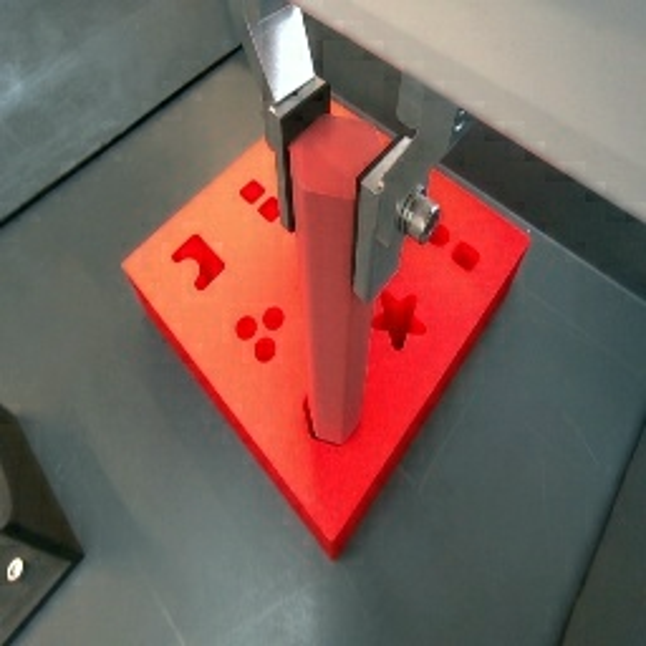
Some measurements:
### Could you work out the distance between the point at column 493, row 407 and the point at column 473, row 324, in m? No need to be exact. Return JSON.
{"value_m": 0.06}

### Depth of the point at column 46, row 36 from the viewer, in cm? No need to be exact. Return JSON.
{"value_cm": 42}

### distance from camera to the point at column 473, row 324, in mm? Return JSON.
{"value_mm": 274}

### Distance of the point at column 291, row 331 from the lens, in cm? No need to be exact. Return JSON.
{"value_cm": 28}

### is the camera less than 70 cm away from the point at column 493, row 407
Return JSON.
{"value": true}

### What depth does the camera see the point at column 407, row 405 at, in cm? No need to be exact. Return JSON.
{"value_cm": 25}

